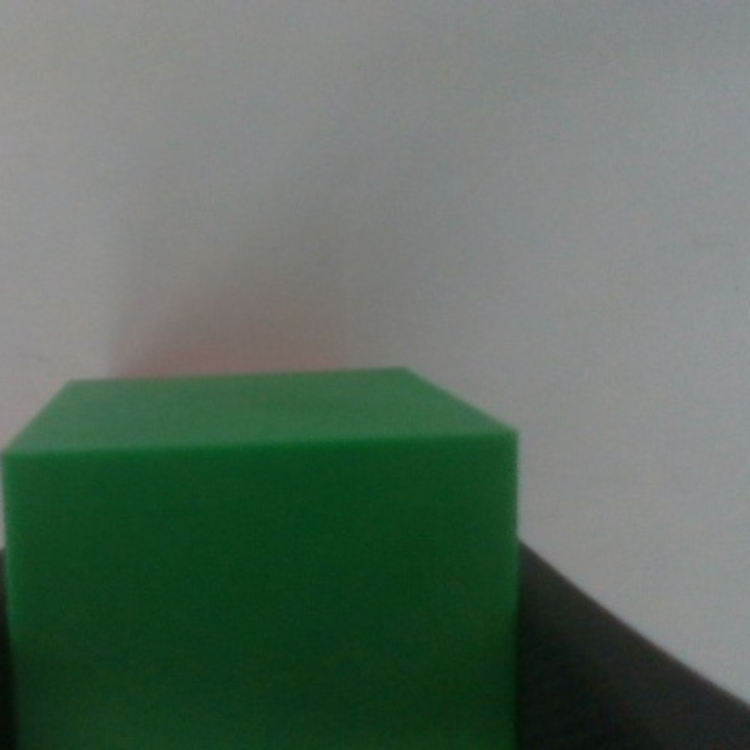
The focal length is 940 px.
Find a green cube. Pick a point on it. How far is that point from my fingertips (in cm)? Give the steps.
Where the fingertips would meet: at (275, 606), depth ≈ 11.9 cm
Green cube: at (261, 519), depth ≈ 10.0 cm
Ahead = object depth - fingertip depth = 10.0 - 11.9 = -1.9 cm
Right of the fingertips ≈ -0.2 cm
Down from the fingertips ≈ -1.4 cm
Straight-line distance = sqrt(ahead^2 + right^2 + down^2) = sqrt((-1.9)^2 + (-0.2)^2 + (-1.4)^2) = 2.4 cm
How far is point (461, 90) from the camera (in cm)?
18.6
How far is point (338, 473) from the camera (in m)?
0.10
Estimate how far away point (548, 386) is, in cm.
19.1
